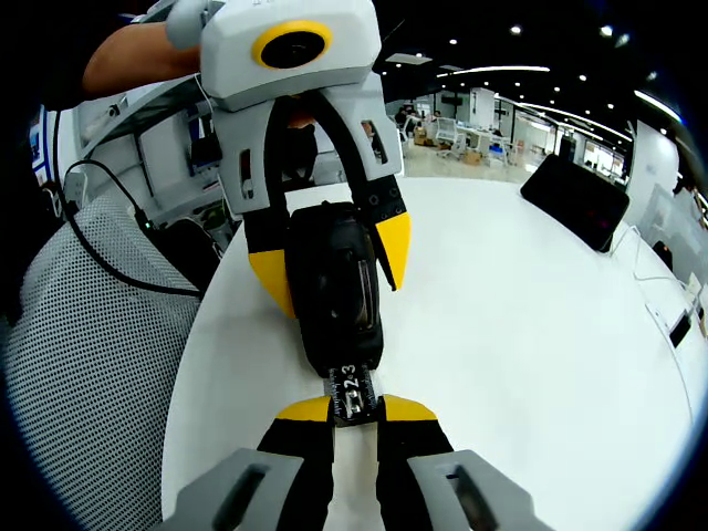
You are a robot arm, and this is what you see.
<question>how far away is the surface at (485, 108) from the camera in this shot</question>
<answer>3.45m</answer>
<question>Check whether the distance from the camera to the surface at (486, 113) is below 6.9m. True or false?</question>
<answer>true</answer>
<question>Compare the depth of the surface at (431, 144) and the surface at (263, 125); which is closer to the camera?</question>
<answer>the surface at (263, 125)</answer>
